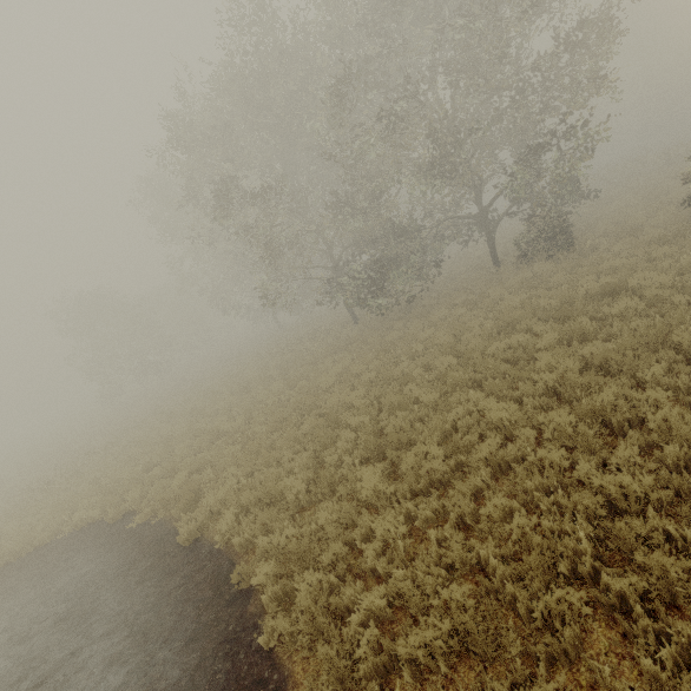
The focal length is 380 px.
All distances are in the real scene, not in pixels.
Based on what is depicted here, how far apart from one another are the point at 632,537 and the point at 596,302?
8194 mm

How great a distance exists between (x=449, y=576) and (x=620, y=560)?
6.41ft

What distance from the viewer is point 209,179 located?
74.1 feet

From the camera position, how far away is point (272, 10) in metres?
17.7

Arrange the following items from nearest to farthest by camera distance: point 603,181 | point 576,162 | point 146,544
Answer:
point 146,544
point 576,162
point 603,181

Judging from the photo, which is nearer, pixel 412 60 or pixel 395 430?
pixel 395 430

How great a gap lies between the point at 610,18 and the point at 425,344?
1467cm

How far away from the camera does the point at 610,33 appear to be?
14874mm

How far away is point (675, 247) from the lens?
12.7 m

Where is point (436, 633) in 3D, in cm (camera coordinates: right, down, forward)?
(94, 299, 392)

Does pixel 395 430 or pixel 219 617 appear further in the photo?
pixel 395 430

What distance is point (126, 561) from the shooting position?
918cm

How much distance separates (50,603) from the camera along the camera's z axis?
29.3 feet

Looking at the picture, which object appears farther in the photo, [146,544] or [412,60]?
[412,60]

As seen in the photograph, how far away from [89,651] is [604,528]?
29.0 ft

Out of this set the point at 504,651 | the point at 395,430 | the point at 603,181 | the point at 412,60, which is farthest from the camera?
the point at 603,181

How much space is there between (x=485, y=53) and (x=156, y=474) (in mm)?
21210

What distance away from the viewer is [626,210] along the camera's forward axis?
778 inches

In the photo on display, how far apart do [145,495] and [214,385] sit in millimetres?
14245

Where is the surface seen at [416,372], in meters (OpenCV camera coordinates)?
(2.21, 0.84, 11.84)

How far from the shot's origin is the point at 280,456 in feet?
33.0

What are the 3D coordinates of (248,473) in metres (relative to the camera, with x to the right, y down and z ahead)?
(-2.69, 3.53, 10.28)
